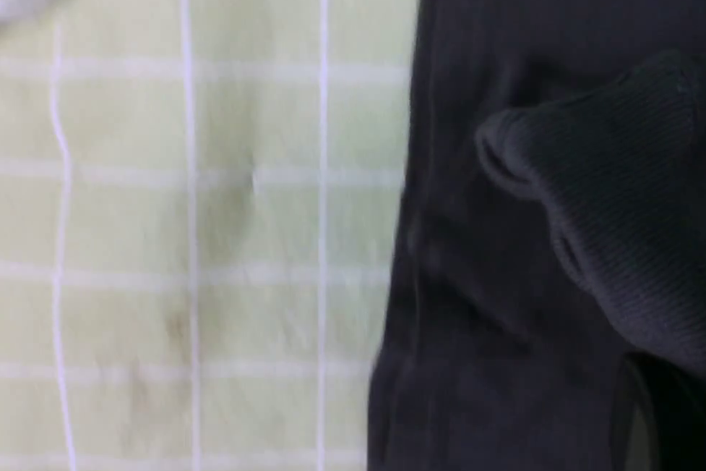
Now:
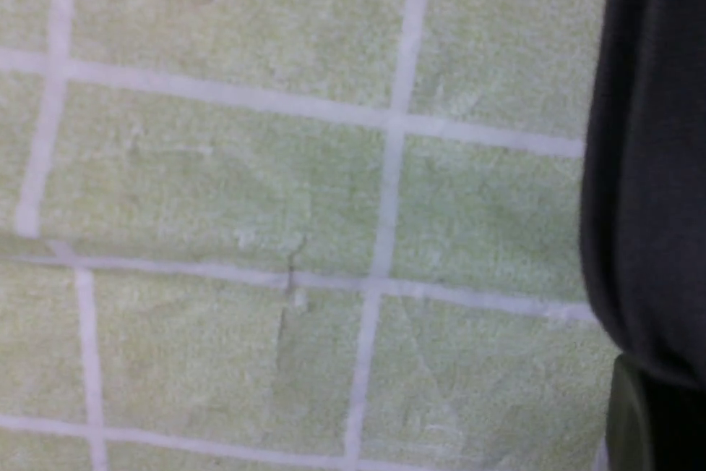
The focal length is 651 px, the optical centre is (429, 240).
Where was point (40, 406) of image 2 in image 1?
out of view
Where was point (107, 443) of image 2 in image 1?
out of view
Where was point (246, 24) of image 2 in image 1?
out of view
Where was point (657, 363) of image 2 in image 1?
on the gripper
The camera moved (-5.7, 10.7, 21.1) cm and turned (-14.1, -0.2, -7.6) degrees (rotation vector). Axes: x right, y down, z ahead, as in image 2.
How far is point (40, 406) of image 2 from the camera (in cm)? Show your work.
Same point in image 1: out of view, so can't triangulate
Depth by eye ~ 12.0 cm
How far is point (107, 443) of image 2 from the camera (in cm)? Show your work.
Same point in image 1: out of view, so can't triangulate
Depth by eye ~ 12.4 cm
